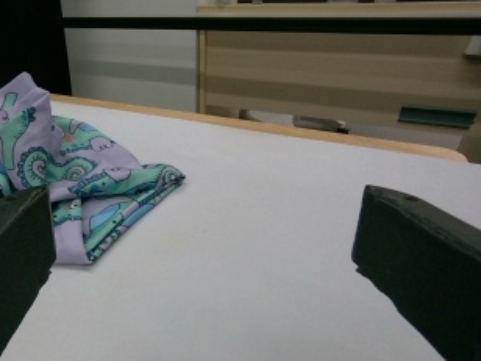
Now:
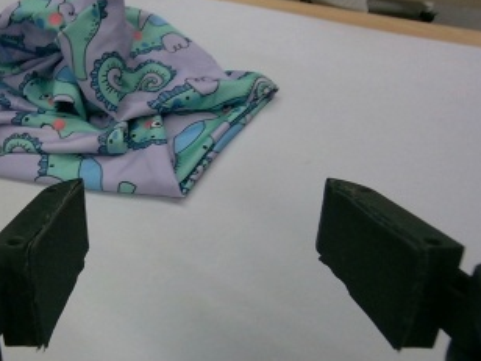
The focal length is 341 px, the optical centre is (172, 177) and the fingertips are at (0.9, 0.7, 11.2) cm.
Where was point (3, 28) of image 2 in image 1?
out of view
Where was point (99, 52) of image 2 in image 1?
[25, 147]
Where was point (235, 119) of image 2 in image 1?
[144, 199]
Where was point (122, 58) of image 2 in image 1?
[48, 153]
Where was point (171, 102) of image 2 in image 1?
[88, 187]
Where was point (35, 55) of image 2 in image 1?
out of view
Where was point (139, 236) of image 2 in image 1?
[44, 299]
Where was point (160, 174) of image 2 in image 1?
[71, 244]
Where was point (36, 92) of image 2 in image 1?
out of view
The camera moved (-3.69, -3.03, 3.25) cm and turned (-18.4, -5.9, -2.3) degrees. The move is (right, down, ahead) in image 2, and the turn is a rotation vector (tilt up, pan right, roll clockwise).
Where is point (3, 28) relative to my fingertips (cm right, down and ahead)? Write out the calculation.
In image 1: out of view, so can't triangulate
Estimated depth ≈ 23.2 cm
Right of the camera = (x - centre x) × depth / focal length = (3 - 172) × 23.2 / 341 = -11.5 cm
Down from the camera = (y - centre y) × depth / focal length = (28 - 177) × 23.2 / 341 = -10.1 cm
From the fingertips = (right, down, depth) - fingertips = (-11.5, -10.1, 23.2) - (0.9, 0.7, 11.2) = (-12.4, -10.8, 12.0) cm
Is that point where the fingertips would close? no
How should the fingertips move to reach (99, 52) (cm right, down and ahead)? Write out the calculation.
In image 1: (25, 147)
Lens distortion: small
Corrected for the turn = (25, 147) rotated by (18.4, 5.9, 2.3) degrees = (58, 27)
Disparity in x = 58 - 99 = -41 px
Pixels from centre = 58 - 172 = -114 px
Depth = (focal length × move right - pixels from centre × move ahead) / disparity = (341 × (-3.69) - (-114) × 3.25) / (-41) = (-1258.29 - (-370.5)) / (-41) = -887.79 / (-41) = 21.7 cm
Right of the camera = (x - centre x) × depth / focal length = (99 - 172) × 21.7 / 341 = -4.6 cm
Down from the camera = (y - centre y) × depth / focal length = (52 - 177) × 21.7 / 341 = -8.0 cm
From the fingertips = (right, down, depth) - fingertips = (-4.6, -8.0, 21.7) - (0.9, 0.7, 11.2) = (-5.5, -8.7, 10.5) cm
Is that point where the fingertips would close? no
